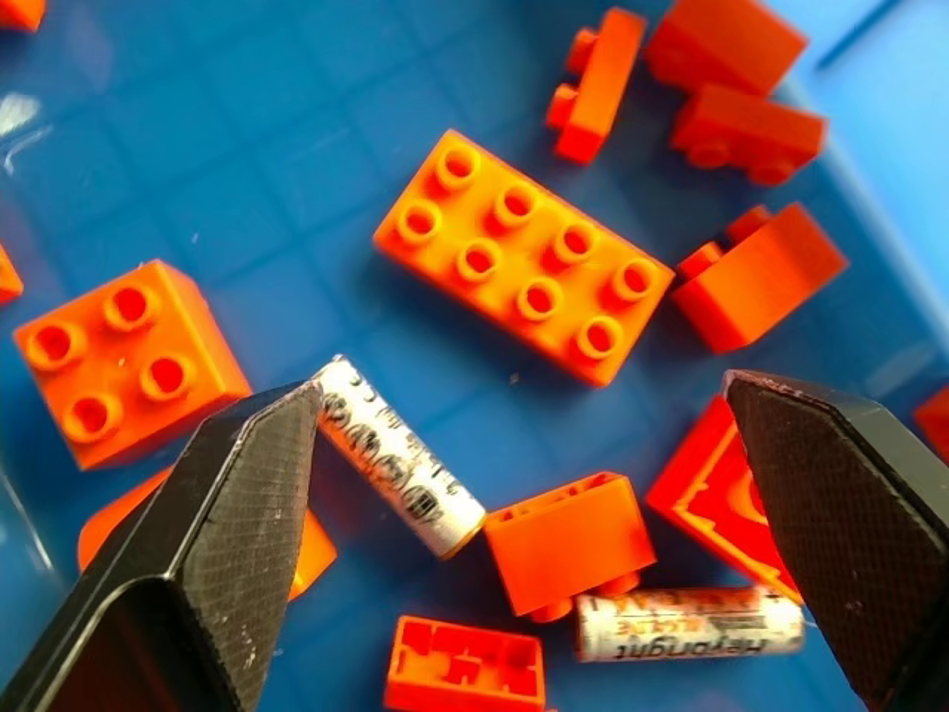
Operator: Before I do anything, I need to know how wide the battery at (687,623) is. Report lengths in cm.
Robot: 1.3 centimetres
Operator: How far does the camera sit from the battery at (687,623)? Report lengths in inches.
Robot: 4.7 inches
